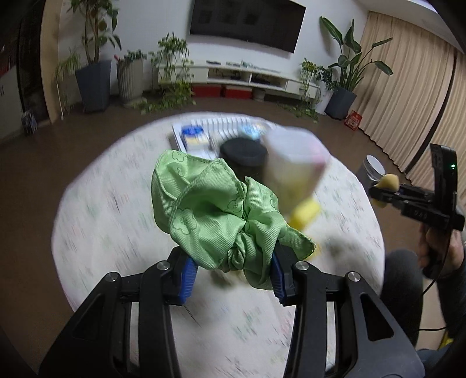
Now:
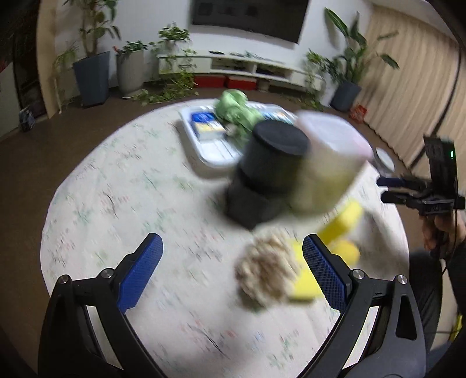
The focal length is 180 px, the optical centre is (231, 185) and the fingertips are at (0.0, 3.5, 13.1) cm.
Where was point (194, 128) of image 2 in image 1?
[184, 140]
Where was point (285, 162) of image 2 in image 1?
[245, 171]
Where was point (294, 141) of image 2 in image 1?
[253, 154]
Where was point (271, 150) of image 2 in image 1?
[232, 161]
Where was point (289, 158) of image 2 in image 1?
[248, 167]
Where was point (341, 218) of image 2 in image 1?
[296, 216]
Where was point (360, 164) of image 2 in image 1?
[318, 171]
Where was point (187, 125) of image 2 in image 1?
[178, 137]
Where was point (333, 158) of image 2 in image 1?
[292, 166]
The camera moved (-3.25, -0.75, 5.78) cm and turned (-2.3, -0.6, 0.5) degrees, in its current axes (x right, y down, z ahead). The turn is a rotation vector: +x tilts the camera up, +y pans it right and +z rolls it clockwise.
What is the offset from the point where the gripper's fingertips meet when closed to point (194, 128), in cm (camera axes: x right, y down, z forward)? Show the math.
In image 1: (184, 140)
Lens distortion: small
Without the rotation = (184, 140) rotated by (2.3, 0.6, -0.5) degrees = (185, 133)
Shift in x = 185 - 194 = -9 px, too small to triangulate
Depth by eye ~ 31.8 cm
Right of the camera ~ -6.8 cm
Down from the camera ~ -10.6 cm
Offset = (right, down, depth) - fingertips = (-6.8, -10.6, 31.8) - (0.0, 3.5, 13.1) = (-6.8, -14.1, 18.7) cm
Between the fingers? no
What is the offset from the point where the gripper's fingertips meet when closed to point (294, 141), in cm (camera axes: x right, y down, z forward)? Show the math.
In image 1: (253, 154)
Lens distortion: too large to triangulate
Depth by eye ~ 16.6 cm
Right of the camera ~ 6.2 cm
Down from the camera ~ -4.4 cm
Offset = (right, down, depth) - fingertips = (6.2, -4.4, 16.6) - (0.0, 3.5, 13.1) = (6.2, -7.9, 3.5) cm
Between the fingers? no
